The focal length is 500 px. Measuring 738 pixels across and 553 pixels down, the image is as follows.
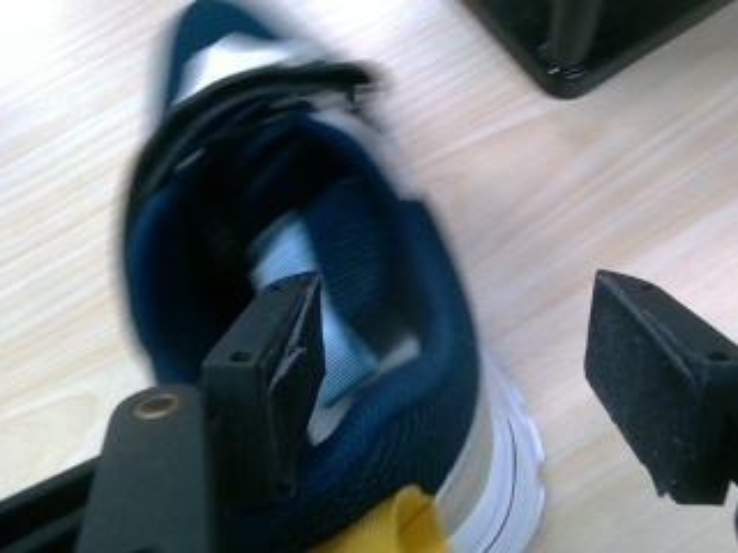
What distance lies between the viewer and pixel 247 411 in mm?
70

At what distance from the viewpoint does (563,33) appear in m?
0.178

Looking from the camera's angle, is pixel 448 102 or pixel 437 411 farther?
pixel 448 102

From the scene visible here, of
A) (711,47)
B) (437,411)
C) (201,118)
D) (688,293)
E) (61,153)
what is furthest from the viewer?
(61,153)

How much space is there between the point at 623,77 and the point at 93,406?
0.250 meters

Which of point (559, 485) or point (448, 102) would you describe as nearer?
point (559, 485)

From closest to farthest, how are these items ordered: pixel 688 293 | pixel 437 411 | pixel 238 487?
1. pixel 238 487
2. pixel 437 411
3. pixel 688 293

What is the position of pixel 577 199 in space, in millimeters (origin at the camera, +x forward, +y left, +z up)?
(188, -81, 30)

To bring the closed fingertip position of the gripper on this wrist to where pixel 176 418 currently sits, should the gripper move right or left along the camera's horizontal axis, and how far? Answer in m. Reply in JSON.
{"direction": "left", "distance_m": 0.043}

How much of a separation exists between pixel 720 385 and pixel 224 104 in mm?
139

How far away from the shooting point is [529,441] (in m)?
0.163

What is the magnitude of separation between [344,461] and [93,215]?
0.609 ft

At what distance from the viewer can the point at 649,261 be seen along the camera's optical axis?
175mm

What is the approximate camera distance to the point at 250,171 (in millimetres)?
159

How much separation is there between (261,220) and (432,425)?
85mm

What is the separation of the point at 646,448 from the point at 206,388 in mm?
69

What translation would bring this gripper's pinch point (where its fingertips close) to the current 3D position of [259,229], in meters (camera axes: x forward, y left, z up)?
(0.051, 0.053, 0.023)

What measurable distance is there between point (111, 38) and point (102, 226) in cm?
10.5

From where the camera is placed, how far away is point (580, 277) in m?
0.179

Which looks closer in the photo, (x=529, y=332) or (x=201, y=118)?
(x=201, y=118)

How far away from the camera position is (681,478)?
0.069 m

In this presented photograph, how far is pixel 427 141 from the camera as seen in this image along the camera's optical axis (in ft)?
0.682

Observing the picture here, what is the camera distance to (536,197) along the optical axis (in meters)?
0.191

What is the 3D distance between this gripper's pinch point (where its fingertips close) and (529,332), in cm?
7.6

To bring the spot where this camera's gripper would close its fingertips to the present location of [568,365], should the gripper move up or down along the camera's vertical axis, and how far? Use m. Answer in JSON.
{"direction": "down", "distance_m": 0.024}

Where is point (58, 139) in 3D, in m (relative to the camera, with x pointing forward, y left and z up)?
(0.248, 0.146, 0.065)

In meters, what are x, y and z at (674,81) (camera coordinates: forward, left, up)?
(0.194, -0.125, 0.080)
